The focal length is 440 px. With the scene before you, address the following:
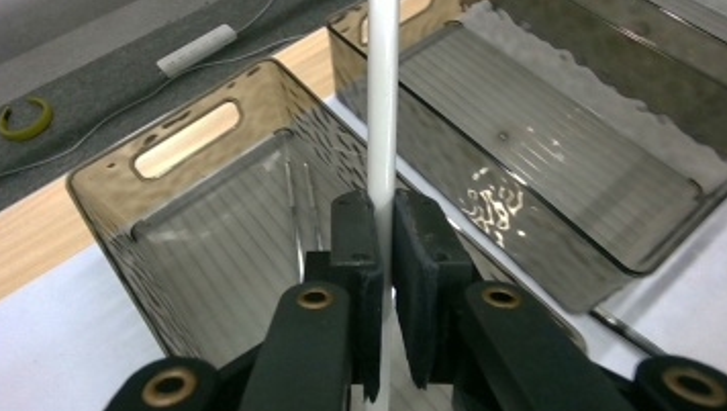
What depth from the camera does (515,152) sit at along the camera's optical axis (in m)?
0.351

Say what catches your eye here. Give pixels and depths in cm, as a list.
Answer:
- chopstick [382, 74]: 8.8 cm

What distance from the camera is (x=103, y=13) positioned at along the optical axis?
59.23 inches

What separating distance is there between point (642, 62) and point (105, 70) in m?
1.490

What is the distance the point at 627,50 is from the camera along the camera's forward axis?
1.031ft

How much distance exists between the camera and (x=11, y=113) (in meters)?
1.268

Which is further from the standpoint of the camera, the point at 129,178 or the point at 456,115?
the point at 456,115

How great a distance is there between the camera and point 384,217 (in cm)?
9.5

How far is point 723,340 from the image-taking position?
28.1 centimetres

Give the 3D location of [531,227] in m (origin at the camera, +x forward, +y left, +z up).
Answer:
(0.266, -0.099, -0.013)

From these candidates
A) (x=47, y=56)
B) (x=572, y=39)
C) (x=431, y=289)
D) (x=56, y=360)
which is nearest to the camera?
(x=431, y=289)

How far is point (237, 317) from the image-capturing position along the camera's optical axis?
0.289 metres

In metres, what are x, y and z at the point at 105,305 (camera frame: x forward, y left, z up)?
(0.296, 0.177, -0.069)

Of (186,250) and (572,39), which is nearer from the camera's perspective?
(186,250)

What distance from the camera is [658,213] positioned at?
32.2 centimetres

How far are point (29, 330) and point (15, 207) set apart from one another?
132mm

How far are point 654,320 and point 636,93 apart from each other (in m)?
0.160

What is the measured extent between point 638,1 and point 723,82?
0.082 meters
